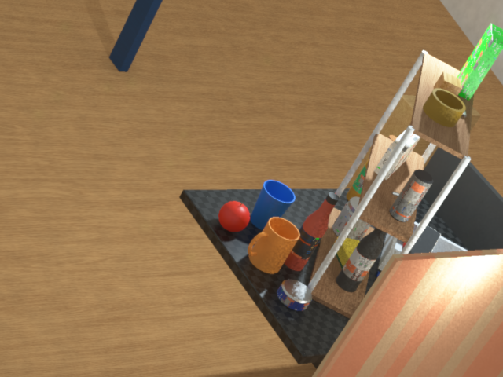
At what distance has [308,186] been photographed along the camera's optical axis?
5.54 metres

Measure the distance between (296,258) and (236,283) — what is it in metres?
1.21

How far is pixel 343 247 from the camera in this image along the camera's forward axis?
3.73 m

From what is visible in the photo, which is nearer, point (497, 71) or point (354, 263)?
point (354, 263)

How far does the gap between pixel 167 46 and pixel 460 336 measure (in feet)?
8.93

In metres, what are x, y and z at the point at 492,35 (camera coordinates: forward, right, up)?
(3.502, 0.598, 0.379)

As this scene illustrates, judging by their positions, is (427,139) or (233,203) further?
(233,203)

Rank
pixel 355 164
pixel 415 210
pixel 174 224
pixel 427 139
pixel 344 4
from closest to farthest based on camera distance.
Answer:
pixel 427 139
pixel 415 210
pixel 355 164
pixel 174 224
pixel 344 4

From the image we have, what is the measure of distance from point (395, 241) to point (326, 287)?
312mm

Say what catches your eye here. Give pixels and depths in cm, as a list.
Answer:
- bottle [311, 234]: 357.0 cm

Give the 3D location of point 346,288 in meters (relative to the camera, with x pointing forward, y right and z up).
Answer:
(3.638, 0.246, -0.258)

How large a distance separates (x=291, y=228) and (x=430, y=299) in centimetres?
44.2

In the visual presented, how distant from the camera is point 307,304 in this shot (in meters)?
3.49

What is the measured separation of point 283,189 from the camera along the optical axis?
3.73 m

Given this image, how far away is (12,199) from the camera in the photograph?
4600 millimetres

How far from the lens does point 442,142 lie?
130.12 inches

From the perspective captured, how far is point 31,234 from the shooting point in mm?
4499

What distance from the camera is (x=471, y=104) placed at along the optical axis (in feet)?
11.68
